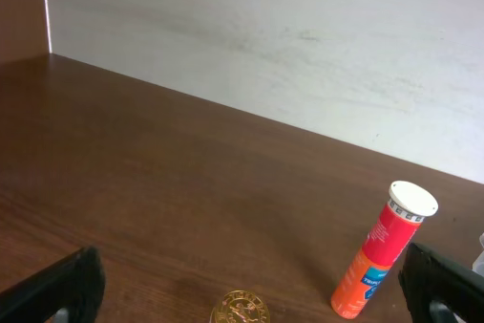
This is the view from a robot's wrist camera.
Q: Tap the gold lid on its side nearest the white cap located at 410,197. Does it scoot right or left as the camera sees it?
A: Left
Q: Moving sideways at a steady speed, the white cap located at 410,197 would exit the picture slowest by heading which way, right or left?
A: Left
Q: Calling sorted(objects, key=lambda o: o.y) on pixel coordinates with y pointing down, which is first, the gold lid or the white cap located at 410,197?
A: The white cap
